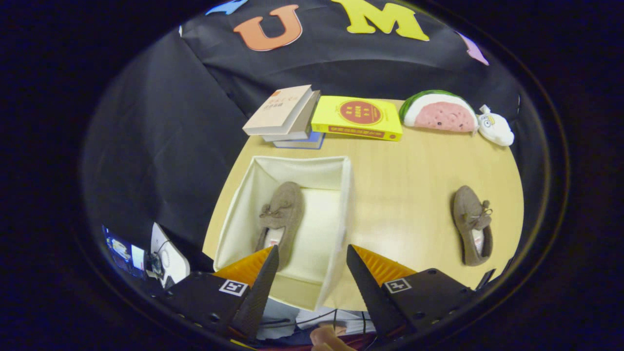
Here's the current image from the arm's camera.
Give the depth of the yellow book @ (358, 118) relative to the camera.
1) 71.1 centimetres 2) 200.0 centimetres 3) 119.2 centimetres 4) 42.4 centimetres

4)

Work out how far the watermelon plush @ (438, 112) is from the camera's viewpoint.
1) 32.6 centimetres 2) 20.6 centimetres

1)

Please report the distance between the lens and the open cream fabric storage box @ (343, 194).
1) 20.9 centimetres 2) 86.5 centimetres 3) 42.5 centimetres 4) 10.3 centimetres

1)

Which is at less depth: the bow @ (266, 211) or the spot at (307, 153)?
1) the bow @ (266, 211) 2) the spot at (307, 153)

1)

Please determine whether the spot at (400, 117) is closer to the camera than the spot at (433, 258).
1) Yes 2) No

2)

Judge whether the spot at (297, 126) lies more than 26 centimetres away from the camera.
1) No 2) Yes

2)

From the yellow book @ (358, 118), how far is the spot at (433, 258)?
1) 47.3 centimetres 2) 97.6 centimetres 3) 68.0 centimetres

1)

